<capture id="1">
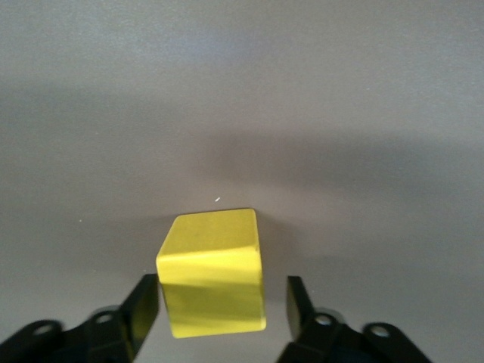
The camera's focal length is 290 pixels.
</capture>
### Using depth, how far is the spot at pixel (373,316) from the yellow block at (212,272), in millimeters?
About 135 mm.

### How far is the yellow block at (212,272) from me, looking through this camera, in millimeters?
It's 140 mm away.

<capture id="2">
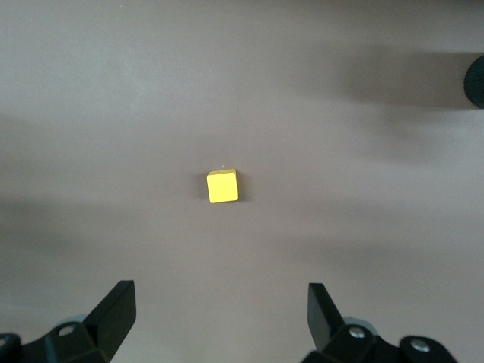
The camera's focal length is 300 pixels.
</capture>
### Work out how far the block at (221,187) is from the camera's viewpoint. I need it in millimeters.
Roughly 513 mm.

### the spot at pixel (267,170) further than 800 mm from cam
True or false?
false

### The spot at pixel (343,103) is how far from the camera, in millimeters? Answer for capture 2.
Roughly 530 mm.

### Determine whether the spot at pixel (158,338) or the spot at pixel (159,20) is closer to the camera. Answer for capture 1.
the spot at pixel (159,20)

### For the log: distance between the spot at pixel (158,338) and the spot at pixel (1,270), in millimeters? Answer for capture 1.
Approximately 119 mm.

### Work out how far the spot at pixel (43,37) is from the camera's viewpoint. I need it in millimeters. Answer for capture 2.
Depth: 527 mm.

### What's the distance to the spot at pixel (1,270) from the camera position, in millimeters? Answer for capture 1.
Around 201 mm.

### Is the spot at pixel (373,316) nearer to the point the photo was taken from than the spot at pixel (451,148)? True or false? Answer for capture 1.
false

